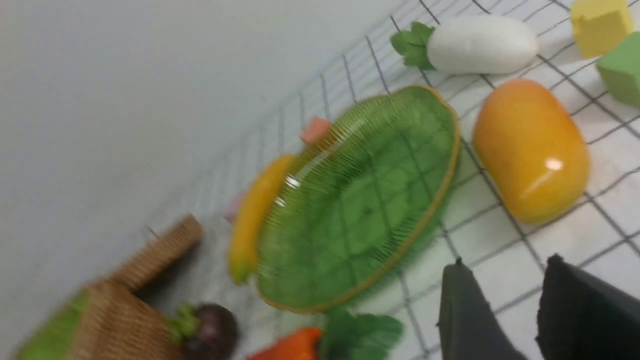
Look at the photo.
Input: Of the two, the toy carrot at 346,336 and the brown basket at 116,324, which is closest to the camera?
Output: toy carrot
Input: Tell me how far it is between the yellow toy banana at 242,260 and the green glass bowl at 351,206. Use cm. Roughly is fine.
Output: 15
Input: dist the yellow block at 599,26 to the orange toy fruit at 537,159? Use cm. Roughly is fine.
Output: 15
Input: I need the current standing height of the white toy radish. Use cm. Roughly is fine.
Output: 5
